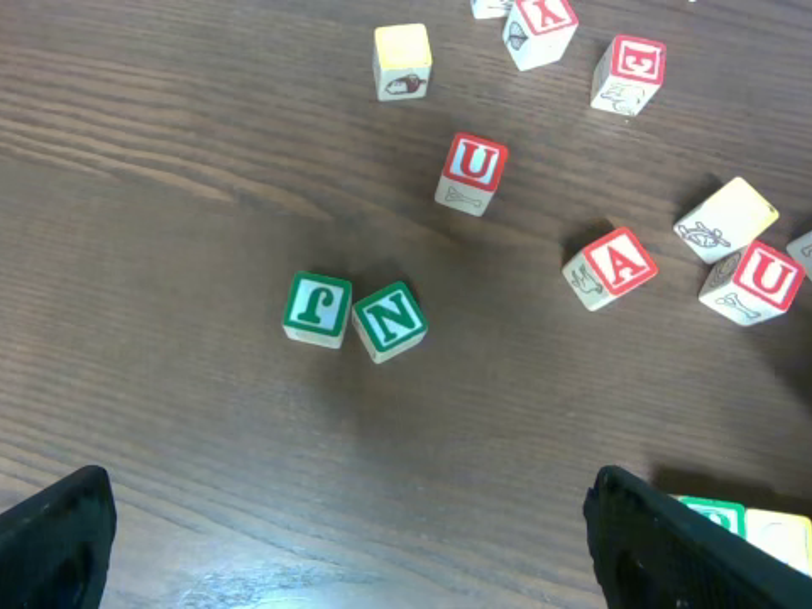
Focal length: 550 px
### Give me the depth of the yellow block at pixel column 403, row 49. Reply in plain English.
Roughly 12.5 inches.

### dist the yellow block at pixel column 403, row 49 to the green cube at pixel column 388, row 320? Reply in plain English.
The distance is about 6.4 inches.

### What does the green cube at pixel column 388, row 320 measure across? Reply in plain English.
1.3 inches, roughly.

